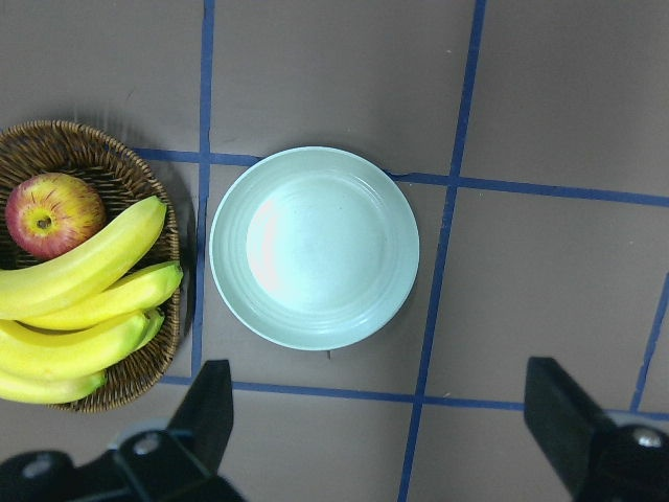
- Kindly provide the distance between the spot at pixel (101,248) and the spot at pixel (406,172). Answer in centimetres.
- Approximately 27.7 cm.
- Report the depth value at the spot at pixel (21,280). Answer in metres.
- Approximately 0.394 m.
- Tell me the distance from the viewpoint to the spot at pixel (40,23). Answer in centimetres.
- Approximately 43.1 cm.
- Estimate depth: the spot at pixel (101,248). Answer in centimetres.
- Approximately 40.1 cm.
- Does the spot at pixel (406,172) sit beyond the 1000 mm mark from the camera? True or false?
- False.
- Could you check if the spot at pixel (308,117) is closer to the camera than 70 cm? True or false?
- True.
